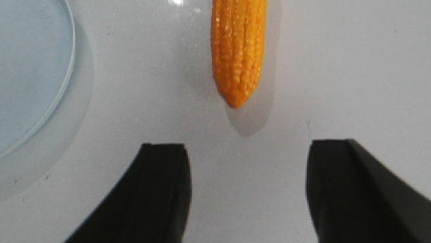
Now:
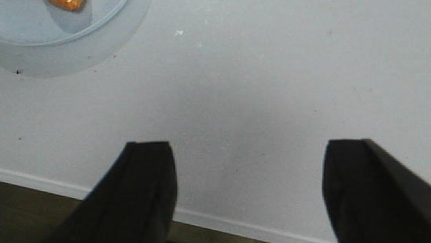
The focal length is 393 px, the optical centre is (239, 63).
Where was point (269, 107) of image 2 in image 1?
[242, 227]
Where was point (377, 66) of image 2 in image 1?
hidden
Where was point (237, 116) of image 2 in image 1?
out of view
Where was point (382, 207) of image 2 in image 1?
on the gripper
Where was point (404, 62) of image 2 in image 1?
[400, 151]
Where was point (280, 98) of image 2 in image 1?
[255, 213]
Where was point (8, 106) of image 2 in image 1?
out of view
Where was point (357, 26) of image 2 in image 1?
[341, 110]
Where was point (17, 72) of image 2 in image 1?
out of view
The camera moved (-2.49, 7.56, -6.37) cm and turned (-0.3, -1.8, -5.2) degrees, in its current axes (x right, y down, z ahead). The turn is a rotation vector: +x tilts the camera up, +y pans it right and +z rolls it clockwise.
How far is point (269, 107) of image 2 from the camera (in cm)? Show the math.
Same point in image 1: (242, 227)
Lens distortion: small
With the camera's turn undone = (242, 227) rotated by (0.3, 1.8, 5.2) degrees = (240, 225)
Parallax in y = 225 - 107 = 118 px
Pixels from centre = 225 - 63 = 162 px
Depth = (focal length * move down - pixels from centre * move ahead) / parallax = (393 * 7.56 - 162 * (-6.37)) / 118 = (2971.08 - (-1031.94)) / 118 = 4003.02 / 118 = 33.9 cm
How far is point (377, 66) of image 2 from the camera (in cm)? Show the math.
Same point in image 1: hidden, so can't triangulate
Depth by eye ≈ 35.3 cm
